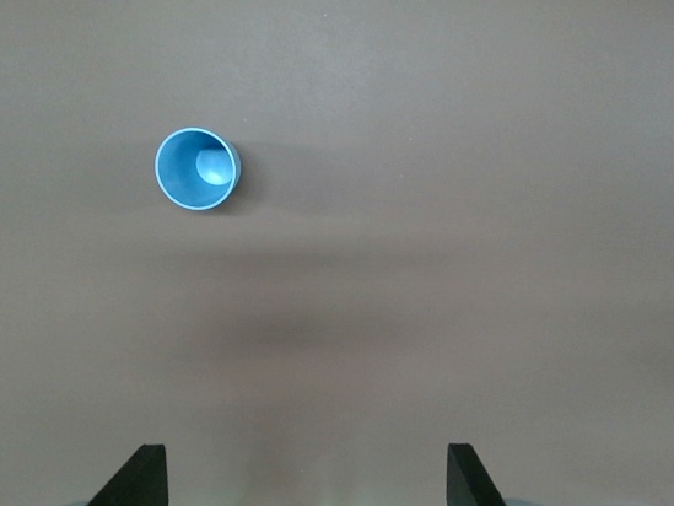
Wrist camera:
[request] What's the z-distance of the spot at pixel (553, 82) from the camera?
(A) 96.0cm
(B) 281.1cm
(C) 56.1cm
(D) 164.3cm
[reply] (C)
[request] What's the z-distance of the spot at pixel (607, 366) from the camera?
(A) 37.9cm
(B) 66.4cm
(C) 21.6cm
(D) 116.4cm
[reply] (B)
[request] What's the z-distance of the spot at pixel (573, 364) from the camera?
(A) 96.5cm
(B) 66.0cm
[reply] (B)
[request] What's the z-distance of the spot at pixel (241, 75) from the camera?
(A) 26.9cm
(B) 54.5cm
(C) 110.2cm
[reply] (B)
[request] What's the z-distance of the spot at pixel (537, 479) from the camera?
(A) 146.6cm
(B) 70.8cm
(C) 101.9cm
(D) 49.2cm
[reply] (B)
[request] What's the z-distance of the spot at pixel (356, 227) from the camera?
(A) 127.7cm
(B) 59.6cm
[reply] (B)
